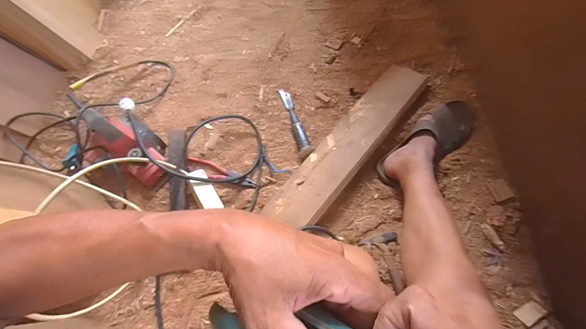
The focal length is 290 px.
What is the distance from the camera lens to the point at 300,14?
1.04m

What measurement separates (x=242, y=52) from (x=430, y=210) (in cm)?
74.2

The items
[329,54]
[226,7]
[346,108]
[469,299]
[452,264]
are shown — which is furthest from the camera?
[226,7]

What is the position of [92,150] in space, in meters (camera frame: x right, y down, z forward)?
(-0.495, -0.034, 0.713)

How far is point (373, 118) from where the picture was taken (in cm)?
74.7

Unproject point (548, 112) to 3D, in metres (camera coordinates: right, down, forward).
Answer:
(0.553, -0.113, 0.628)

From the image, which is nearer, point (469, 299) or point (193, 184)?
point (469, 299)

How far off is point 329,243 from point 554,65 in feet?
2.41

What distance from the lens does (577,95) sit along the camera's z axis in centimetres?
58.5

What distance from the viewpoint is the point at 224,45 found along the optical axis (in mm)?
959

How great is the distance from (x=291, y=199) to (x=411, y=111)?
415 mm

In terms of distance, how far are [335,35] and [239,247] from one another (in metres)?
0.92

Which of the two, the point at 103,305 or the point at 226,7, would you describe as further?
the point at 226,7

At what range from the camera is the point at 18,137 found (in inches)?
30.67

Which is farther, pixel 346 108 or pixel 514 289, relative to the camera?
pixel 346 108

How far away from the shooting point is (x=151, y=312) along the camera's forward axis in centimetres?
62.0

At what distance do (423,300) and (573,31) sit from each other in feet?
2.50

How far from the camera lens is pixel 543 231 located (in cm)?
57.3

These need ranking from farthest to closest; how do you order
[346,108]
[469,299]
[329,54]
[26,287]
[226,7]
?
1. [226,7]
2. [329,54]
3. [346,108]
4. [469,299]
5. [26,287]

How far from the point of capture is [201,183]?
0.68 meters

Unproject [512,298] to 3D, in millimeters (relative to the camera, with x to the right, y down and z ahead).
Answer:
(457, 279, 602)

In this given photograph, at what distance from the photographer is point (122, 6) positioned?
1.06 meters

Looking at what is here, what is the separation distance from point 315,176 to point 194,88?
1.570 ft
